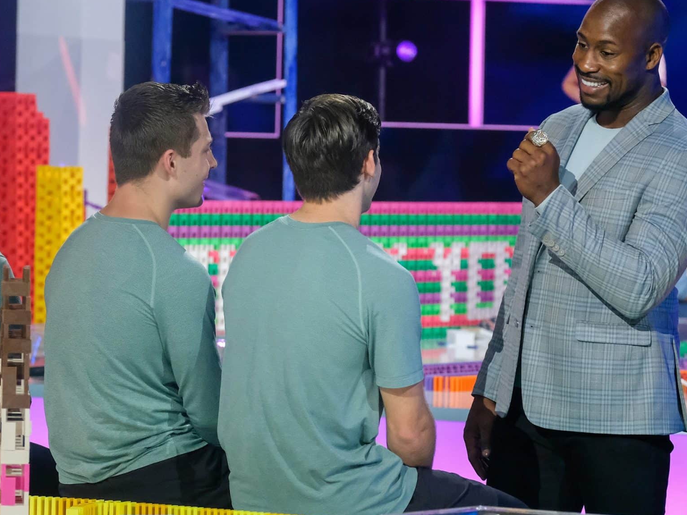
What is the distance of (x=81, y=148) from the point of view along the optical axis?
5.63m

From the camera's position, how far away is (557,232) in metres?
2.15

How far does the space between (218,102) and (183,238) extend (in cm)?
211

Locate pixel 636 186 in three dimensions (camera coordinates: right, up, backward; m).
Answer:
(0.50, 0.12, -2.28)

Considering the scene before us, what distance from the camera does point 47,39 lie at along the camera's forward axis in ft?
18.4

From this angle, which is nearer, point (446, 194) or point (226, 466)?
point (226, 466)

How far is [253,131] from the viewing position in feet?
26.5

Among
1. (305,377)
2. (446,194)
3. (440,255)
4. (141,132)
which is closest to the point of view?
(305,377)

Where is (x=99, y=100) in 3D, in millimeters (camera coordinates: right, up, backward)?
(-1009, 652, -5642)

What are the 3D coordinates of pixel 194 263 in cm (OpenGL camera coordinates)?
(-24, -1, -219)

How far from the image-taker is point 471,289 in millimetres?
5829

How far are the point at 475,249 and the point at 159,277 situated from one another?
381cm

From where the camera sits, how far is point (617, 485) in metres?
2.28

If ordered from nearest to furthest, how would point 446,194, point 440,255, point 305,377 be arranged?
1. point 305,377
2. point 440,255
3. point 446,194

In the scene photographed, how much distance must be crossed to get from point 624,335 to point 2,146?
3.76 m

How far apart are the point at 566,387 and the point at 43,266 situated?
355 cm

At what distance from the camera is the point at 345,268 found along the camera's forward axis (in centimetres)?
192

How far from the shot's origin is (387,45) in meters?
8.26

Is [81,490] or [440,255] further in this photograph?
[440,255]

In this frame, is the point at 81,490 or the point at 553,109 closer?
the point at 81,490

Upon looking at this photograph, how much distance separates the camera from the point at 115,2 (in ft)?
18.6

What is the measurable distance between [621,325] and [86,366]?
2.94 feet

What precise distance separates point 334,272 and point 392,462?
0.97 ft
